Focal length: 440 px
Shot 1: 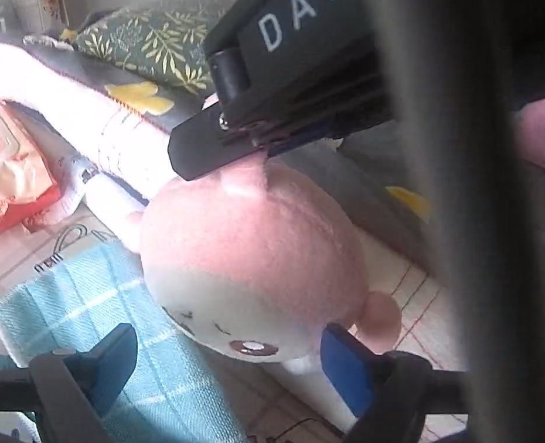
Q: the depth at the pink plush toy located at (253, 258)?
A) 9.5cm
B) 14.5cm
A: B)
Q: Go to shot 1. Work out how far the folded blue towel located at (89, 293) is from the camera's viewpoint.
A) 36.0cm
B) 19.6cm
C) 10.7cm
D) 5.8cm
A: B)
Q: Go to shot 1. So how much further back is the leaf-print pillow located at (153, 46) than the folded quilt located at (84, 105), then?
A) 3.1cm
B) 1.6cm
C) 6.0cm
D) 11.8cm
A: C)
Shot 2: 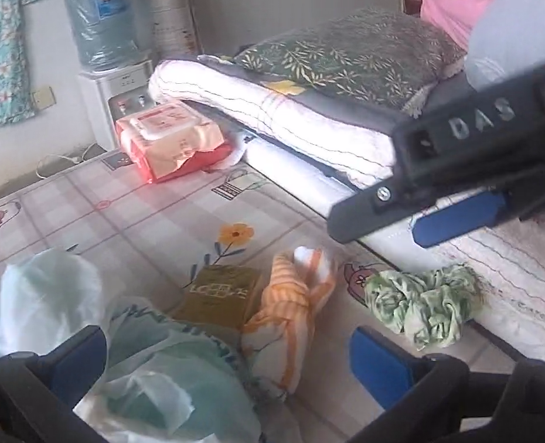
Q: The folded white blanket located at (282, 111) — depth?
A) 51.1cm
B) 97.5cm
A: A)
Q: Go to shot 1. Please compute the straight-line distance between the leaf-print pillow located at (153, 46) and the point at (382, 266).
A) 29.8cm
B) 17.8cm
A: A)
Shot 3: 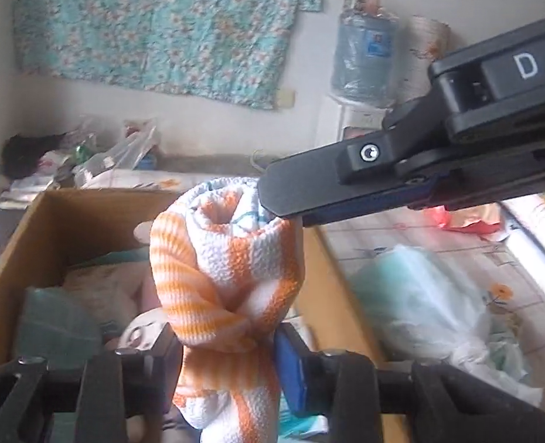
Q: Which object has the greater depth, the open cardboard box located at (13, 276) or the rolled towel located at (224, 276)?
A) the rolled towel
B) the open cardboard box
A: B)
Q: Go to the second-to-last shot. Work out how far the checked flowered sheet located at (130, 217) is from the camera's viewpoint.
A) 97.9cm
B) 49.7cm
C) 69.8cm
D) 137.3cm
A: B)
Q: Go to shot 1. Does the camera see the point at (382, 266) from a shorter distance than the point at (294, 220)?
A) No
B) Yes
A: A)
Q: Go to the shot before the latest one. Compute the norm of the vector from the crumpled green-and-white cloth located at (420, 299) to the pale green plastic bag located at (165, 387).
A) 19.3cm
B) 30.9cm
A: A)
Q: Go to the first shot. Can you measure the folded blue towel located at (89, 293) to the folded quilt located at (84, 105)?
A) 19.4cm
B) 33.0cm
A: A)
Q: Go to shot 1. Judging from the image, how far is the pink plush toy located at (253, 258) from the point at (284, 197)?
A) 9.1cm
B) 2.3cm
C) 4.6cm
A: B)
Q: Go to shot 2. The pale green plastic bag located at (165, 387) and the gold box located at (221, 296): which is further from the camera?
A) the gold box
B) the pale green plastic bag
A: A)
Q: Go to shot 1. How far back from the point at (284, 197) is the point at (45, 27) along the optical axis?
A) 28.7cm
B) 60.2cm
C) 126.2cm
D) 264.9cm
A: C)
